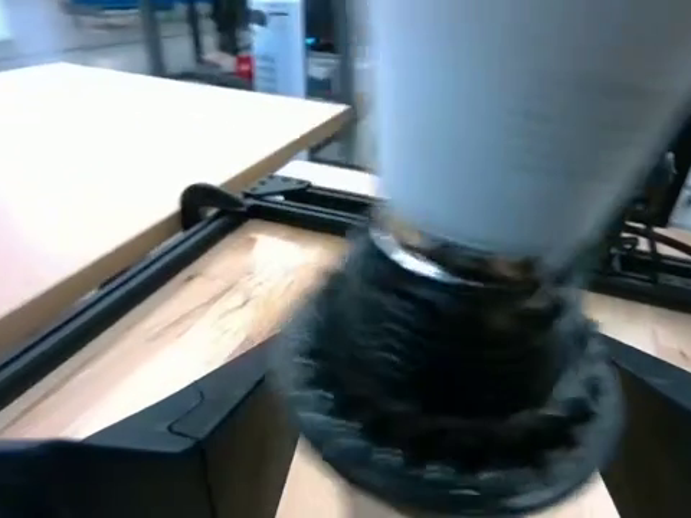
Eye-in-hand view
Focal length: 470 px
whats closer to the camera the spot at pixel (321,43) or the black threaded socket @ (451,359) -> The black threaded socket @ (451,359)
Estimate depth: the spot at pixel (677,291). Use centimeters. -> Approx. 39.7 cm
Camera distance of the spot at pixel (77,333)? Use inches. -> Approx. 14.4 in
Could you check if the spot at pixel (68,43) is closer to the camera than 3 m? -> Nope
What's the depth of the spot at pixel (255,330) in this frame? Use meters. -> Approx. 0.386 m
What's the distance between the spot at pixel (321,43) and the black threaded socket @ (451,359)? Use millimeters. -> Approx. 2777 mm
